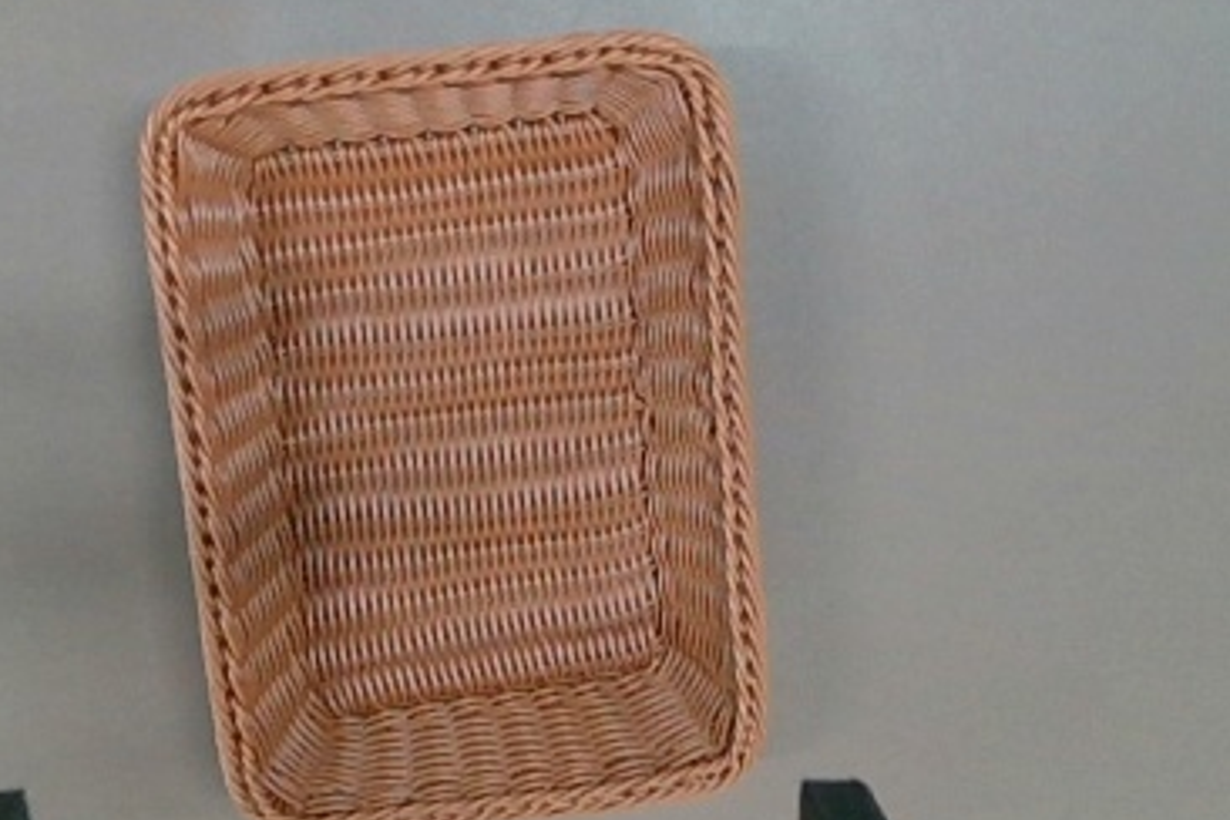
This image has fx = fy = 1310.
Width-wise, the basket at (448, 304) comes in at 24 centimetres.
The estimated depth of the basket at (448, 304) from the camera is 60 centimetres.
The longest measurement of the basket at (448, 304) is around 34 centimetres.
